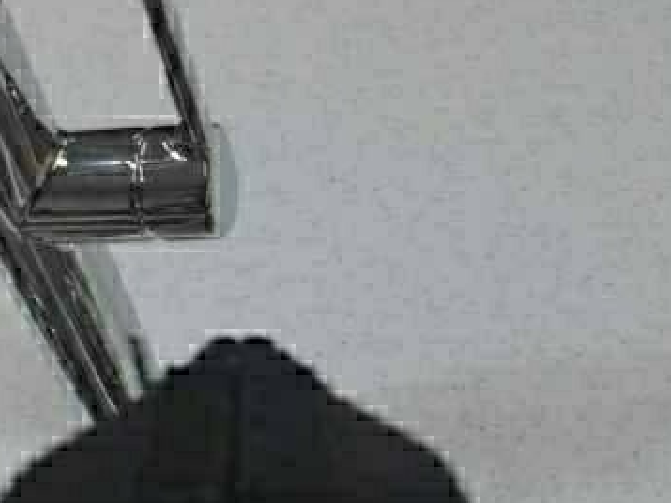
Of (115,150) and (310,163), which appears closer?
(115,150)

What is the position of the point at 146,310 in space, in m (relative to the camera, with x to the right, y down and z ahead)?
(-0.093, 0.029, 0.603)

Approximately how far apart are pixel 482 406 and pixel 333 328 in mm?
83

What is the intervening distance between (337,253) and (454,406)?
11.0cm

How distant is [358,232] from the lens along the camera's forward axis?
2.037ft

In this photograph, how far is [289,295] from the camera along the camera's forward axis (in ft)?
1.969

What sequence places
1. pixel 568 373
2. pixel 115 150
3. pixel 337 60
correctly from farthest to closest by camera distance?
pixel 337 60 > pixel 568 373 > pixel 115 150

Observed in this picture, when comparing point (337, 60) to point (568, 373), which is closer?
point (568, 373)

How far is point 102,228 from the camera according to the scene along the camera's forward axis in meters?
0.380

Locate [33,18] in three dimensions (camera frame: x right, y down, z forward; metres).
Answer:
(-0.192, -0.149, 0.781)

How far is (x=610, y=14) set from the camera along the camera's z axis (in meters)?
0.705

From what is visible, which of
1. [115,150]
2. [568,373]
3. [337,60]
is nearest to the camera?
[115,150]

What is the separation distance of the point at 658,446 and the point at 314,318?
0.169 meters

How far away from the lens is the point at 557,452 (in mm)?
523

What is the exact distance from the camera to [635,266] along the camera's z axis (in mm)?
584

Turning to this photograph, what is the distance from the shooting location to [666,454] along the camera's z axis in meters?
0.516

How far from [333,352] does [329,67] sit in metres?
0.202

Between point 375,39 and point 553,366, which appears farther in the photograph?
point 375,39

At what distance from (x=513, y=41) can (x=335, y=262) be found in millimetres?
184

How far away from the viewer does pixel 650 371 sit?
1.785ft

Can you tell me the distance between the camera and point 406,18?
727mm

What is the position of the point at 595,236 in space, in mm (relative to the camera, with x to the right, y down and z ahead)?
(125, -7, 599)

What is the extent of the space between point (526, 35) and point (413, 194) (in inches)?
5.29
